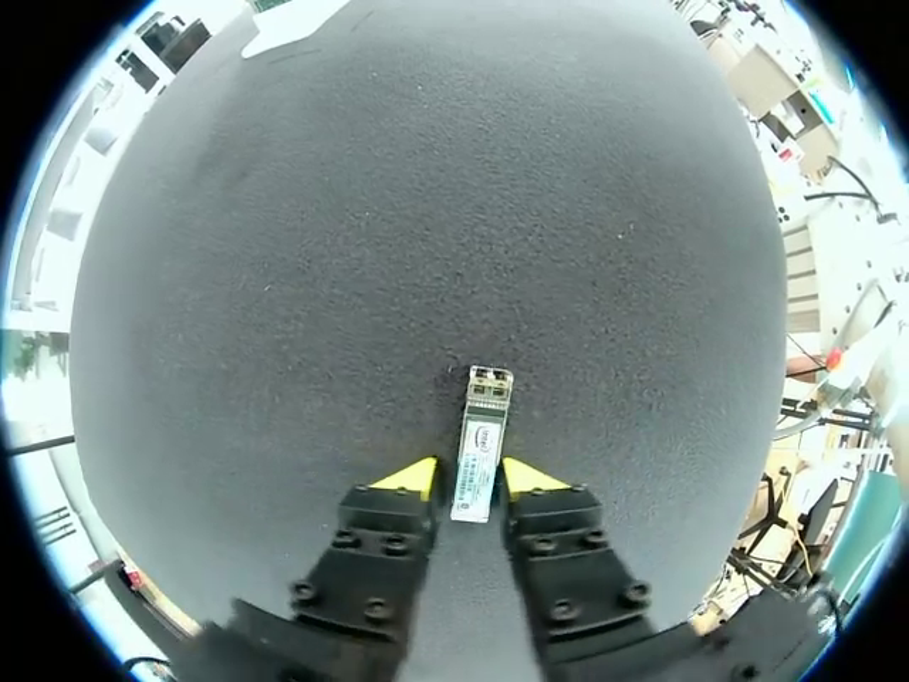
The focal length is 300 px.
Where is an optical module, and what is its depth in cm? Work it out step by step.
Location: (479, 452)
Edges: (461, 442), (502, 447)
Size in the image = √((502 − 461)² + (447 − 442)²) = 41 px
Real size ≈ 1.4 cm
Depth = focal length × real size ÷ size in the image = 300 × 1.4 ÷ 41 = 10.2 cm
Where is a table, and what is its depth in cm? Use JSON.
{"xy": [428, 213], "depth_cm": 10.3}
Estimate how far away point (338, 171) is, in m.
0.102
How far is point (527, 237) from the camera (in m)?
0.104
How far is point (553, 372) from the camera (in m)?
0.103
